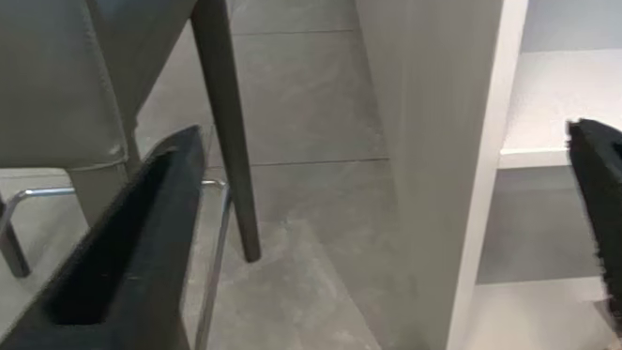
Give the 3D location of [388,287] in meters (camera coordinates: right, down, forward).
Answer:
(0.125, 0.178, 0.956)

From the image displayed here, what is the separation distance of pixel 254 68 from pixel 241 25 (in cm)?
22.9

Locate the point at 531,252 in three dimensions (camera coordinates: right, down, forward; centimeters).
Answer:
(31.7, 11.1, 85.0)

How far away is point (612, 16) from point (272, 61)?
0.968 metres

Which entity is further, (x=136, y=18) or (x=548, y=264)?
(x=548, y=264)

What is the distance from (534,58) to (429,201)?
7.84 inches

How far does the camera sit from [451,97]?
0.562m

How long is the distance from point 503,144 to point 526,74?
0.406ft

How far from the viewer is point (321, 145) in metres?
1.250

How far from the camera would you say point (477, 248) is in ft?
1.810

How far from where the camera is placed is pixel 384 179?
116.1 centimetres

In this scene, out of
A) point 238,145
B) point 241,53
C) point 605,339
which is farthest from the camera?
point 241,53

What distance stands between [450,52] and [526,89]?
0.269 feet

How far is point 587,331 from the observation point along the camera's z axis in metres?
0.732

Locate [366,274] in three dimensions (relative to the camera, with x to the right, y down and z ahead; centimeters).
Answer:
(9.1, 16.1, 98.0)

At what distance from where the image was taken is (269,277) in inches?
38.96

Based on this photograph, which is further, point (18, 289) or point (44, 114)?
point (18, 289)

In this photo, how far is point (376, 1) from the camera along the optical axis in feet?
3.702

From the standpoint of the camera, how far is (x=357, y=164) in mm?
1194

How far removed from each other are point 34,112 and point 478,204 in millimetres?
348

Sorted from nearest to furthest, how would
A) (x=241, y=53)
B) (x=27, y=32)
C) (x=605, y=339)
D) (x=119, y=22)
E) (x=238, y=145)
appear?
(x=27, y=32) < (x=119, y=22) < (x=605, y=339) < (x=238, y=145) < (x=241, y=53)

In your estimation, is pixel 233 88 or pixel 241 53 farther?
pixel 241 53

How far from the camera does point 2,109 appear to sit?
14.38 inches
